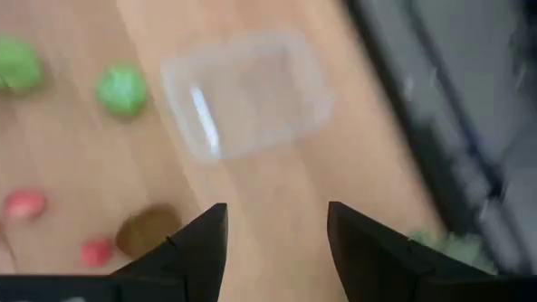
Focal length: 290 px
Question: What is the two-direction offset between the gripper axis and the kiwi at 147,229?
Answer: Move 4.3 inches left and 4.0 inches down.

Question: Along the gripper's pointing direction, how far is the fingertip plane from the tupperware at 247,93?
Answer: 11.1 inches ahead.

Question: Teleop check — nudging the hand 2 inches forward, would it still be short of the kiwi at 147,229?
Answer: Yes

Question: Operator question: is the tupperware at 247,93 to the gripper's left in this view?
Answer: Yes

